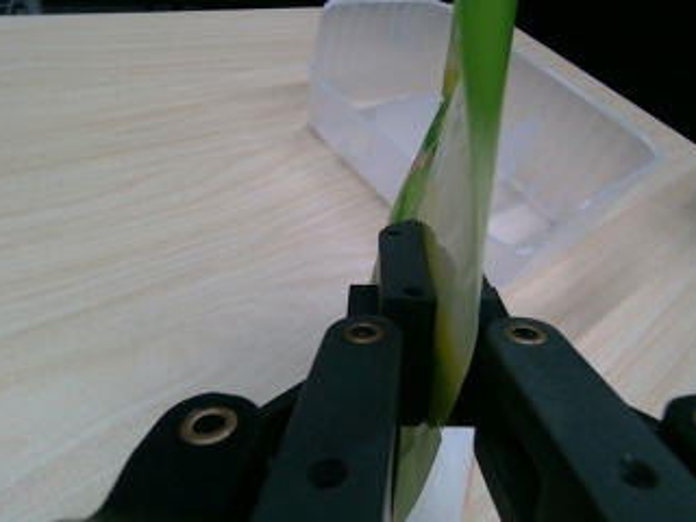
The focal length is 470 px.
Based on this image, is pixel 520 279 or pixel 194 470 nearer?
pixel 194 470

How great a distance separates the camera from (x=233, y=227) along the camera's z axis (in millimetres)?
302

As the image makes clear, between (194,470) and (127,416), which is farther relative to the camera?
(127,416)

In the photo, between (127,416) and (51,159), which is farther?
(51,159)

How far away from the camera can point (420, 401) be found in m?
0.086

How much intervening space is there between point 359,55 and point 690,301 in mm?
330

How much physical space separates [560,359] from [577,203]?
1.092 ft

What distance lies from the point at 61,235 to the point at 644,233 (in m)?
0.437

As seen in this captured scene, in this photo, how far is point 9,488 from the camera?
0.624 feet

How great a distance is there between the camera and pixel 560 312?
0.310 m

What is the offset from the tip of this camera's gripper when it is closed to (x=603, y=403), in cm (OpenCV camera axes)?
(1.4, 1.6, -5.3)

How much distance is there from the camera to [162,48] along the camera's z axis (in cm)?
42.8

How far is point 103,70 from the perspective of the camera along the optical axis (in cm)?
38.6

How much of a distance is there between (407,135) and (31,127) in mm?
277

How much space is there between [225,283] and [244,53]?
0.279 meters

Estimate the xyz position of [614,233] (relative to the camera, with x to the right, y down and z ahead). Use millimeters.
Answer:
(228, -23, 386)

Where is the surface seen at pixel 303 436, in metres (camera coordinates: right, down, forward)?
(-0.005, 0.020, 0.056)

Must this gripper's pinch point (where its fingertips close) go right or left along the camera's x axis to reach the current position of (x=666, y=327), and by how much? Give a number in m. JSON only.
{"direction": "right", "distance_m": 0.211}

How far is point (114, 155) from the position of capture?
32.3 centimetres

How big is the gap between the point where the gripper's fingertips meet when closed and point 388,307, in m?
0.029

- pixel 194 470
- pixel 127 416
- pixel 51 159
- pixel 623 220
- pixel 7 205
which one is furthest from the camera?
pixel 623 220

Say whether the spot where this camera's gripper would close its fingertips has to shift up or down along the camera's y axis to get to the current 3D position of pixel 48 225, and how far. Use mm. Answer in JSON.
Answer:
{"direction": "up", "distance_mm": 22}

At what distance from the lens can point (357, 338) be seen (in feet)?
0.250

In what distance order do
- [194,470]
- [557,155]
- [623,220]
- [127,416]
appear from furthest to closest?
[623,220] → [557,155] → [127,416] → [194,470]

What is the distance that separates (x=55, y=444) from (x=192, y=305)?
8.5cm

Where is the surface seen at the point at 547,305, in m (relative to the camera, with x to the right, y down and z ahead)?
(0.136, 0.030, 0.312)

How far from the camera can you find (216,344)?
0.806 feet
